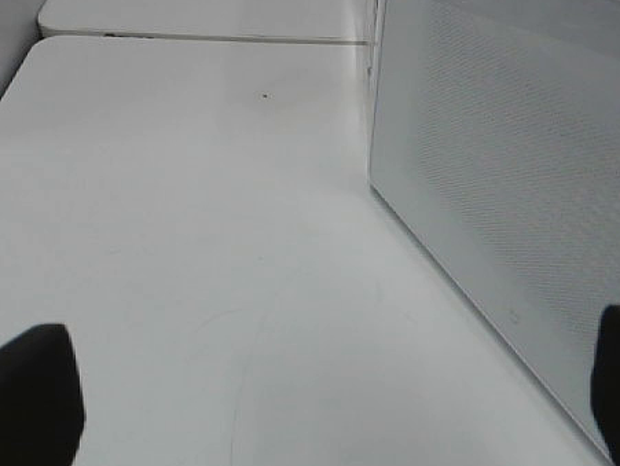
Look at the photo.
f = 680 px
How much more depth does the surface at column 142, row 18 have than the surface at column 506, row 340?
=> 11.8 in
How far is the surface at column 506, row 340 located from the surface at column 389, row 455?
=> 4.6 in
Where along the depth axis is the surface at column 415, row 384, counting from the camera?
=> 17.0 in
Could you tell me how far apart the surface at column 142, row 18 and the surface at column 389, row 118 really are?
=> 15.2 in
Can you tell if the surface at column 389, row 455 is more than 10 in away from the camera?
=> yes
